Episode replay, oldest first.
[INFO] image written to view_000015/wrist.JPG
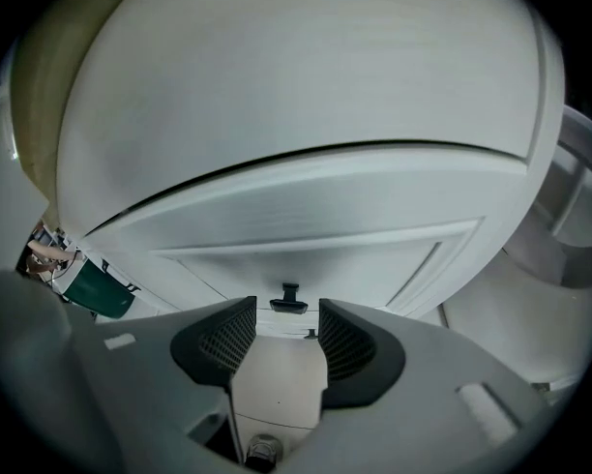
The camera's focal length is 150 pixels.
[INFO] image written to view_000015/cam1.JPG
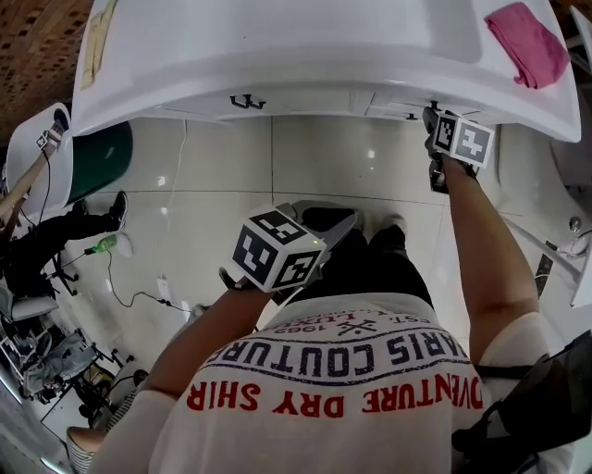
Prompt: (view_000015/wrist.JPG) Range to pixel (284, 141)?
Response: 0.052 m.

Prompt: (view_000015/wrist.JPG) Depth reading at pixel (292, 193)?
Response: 0.066 m.

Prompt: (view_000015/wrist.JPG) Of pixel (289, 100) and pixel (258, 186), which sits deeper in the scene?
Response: Pixel (258, 186).

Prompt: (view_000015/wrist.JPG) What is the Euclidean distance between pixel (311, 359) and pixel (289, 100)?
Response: 0.668 m.

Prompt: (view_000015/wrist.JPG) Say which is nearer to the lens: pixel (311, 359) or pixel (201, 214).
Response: Pixel (201, 214).

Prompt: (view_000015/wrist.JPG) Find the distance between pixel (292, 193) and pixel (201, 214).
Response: 0.058 m.

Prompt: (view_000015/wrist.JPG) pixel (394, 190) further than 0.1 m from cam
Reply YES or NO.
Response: NO.

